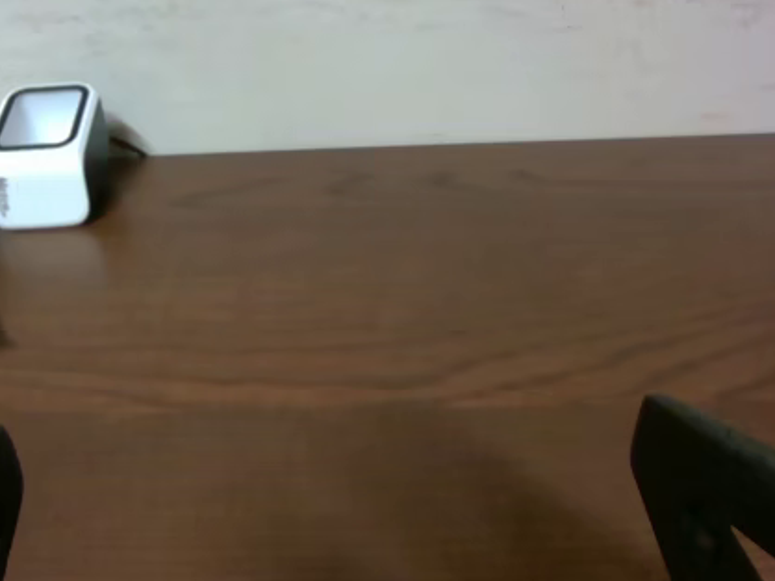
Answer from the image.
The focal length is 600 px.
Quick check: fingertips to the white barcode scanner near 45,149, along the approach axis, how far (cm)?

39.2 cm in the pointing direction.

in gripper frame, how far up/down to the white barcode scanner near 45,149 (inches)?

Shift 2.2 in down.

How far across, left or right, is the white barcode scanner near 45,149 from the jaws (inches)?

8.4 in left, approximately.

